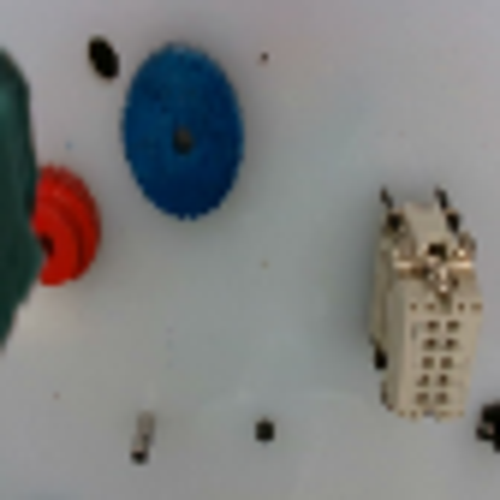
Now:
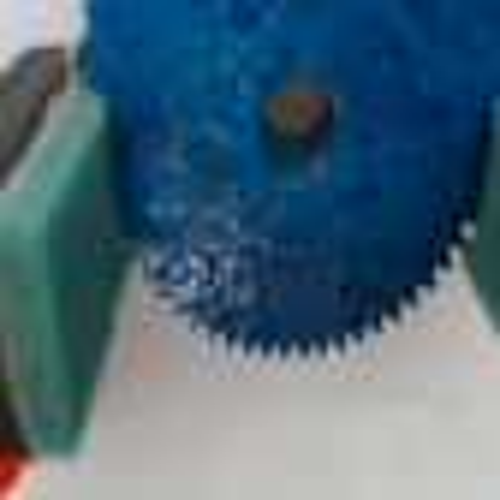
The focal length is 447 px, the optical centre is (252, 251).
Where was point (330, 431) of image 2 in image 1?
out of view
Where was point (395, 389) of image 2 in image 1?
out of view
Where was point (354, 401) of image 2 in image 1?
out of view
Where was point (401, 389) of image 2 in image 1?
out of view
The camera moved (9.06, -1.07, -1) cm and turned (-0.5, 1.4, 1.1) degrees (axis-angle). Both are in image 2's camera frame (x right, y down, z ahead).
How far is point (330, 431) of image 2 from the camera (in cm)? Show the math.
Match in image 1: out of view, so can't triangulate
Depth ≈ 20.1 cm
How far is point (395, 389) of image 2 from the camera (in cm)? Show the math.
Match in image 1: out of view, so can't triangulate
Depth ≈ 19.3 cm
